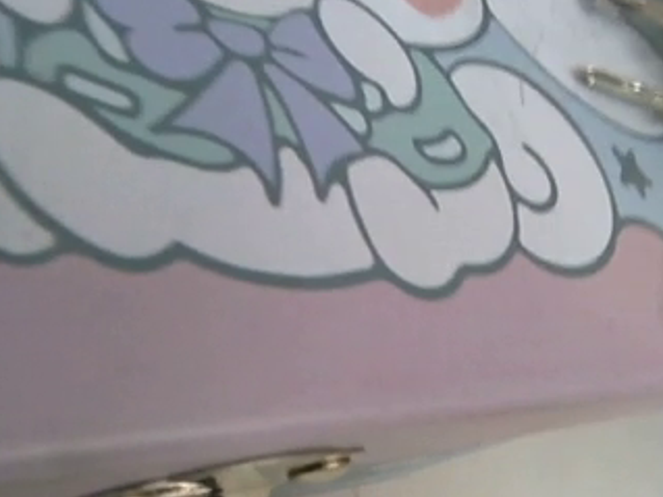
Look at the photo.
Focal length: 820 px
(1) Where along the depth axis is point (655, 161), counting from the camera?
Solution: Depth: 93 mm.
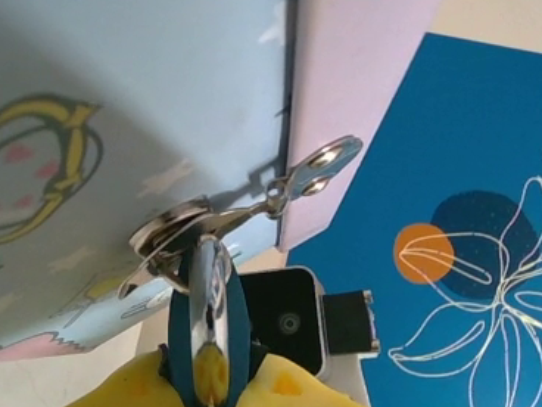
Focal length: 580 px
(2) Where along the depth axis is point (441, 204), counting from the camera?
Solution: Depth: 620 mm.
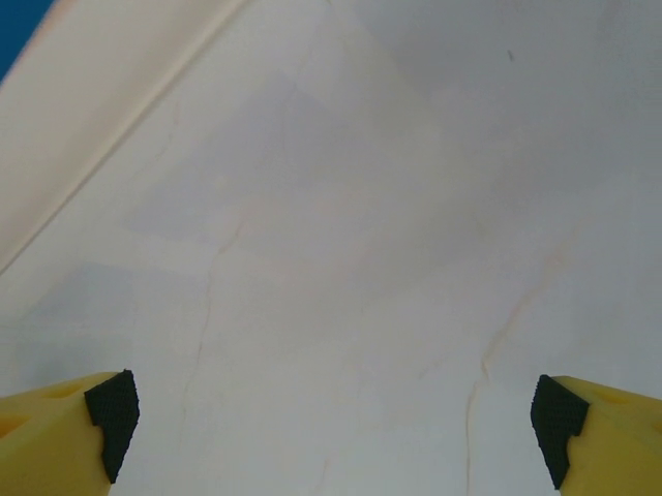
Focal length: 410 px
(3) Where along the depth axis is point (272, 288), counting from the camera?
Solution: Depth: 355 mm.
